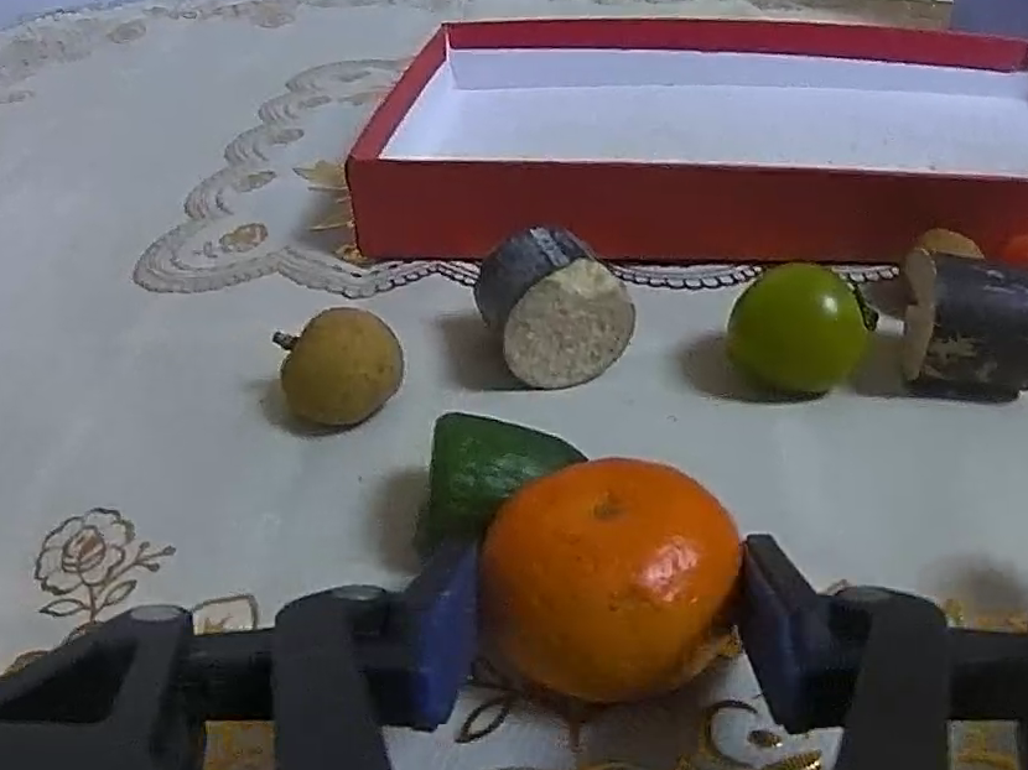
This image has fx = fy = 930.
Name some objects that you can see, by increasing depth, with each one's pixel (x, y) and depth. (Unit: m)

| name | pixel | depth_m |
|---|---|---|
| green cucumber piece | [477, 462] | 0.171 |
| green cherry tomato | [799, 327] | 0.220 |

